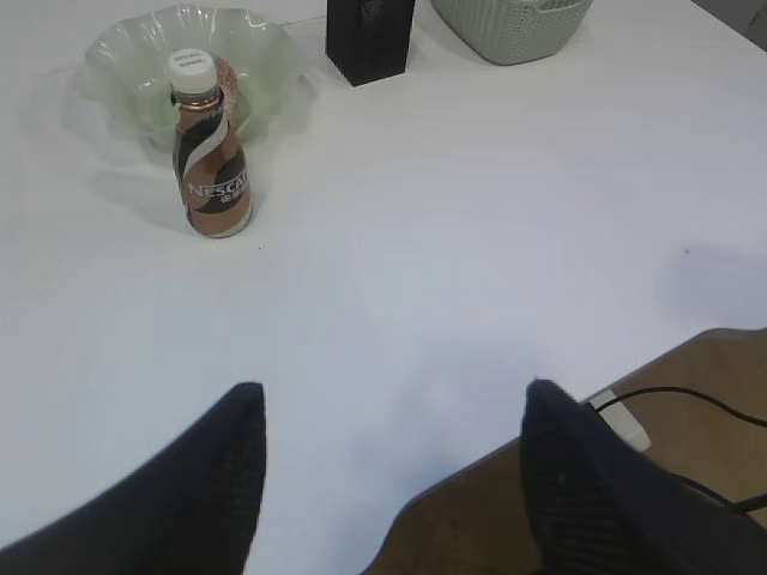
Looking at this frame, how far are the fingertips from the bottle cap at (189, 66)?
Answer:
Approx. 0.37 m.
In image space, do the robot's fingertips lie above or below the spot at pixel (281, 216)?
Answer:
Below.
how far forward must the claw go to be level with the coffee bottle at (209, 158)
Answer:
Approx. 0.36 m.
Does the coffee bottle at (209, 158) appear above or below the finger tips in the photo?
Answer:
Above.
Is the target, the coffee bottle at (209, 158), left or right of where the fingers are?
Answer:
Left.
